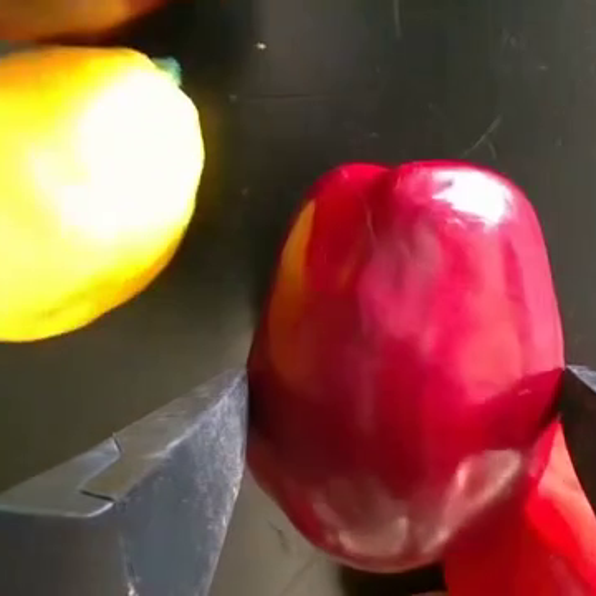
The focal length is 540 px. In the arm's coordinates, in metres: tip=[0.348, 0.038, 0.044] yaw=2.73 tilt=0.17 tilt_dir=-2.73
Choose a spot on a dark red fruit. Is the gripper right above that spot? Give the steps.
Dark red fruit: pixel (401, 365)
Going straight down, the gripper lands at: (415, 390)
Offset right in the picture ~ -0.004 m
Offset up in the picture ~ 0.009 m
Picture right, in the arm's axes = (cos(yaw), sin(yaw)) = (cos(2.73), sin(2.73)) = (-0.916, 0.400)
Picture up, in the arm's axes = (-sin(yaw), cos(yaw)) = (-0.400, -0.916)
Move = offset right * picture right + offset up * picture up = -0.004 * (-0.916, 0.400) + 0.009 * (-0.400, -0.916) = (0.000, -0.010) m
Target = tip + move = (0.348, 0.038) + (0.000, -0.010) = (0.348, 0.028) m
Distance to move = sqrt(0.000**2 + (-0.010)**2) = 0.010 m
Lined up (within 0.02 m)? 0.010 < 0.02, so yes
